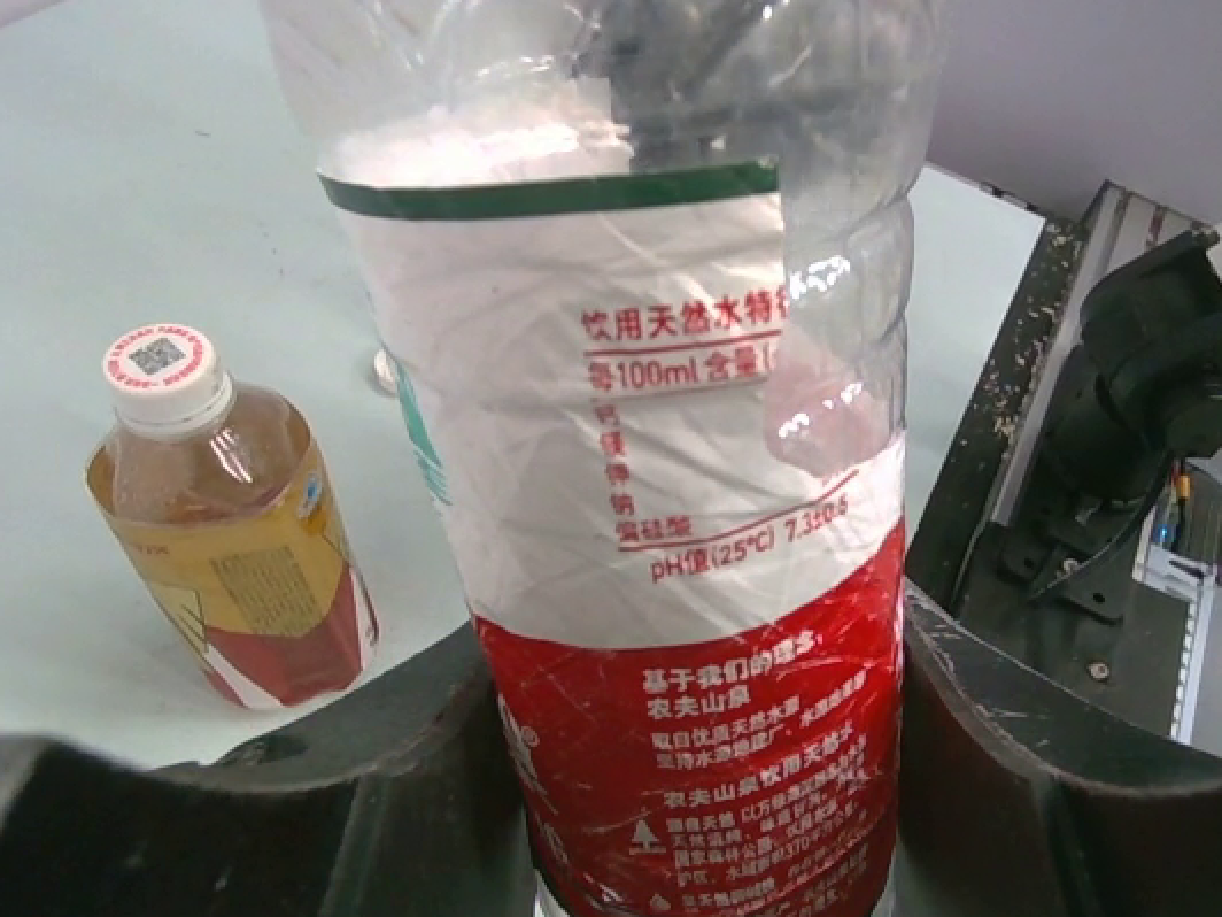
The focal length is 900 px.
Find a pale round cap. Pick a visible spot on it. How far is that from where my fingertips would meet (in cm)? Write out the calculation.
Where the fingertips would meet: at (717, 582), depth ≈ 14.9 cm
Pale round cap: at (166, 378), depth ≈ 25.5 cm
Forward = object depth - fingertip depth = 25.5 - 14.9 = 10.6 cm
Right of the fingertips ≈ -15.9 cm
Down from the fingertips ≈ -4.6 cm
Distance = √(forward² + right² + down²) = √(10.6² + (-15.9)² + (-4.6)²) = 19.7 cm
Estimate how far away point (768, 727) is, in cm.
8.6
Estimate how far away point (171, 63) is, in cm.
61.9
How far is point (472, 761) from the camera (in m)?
0.091
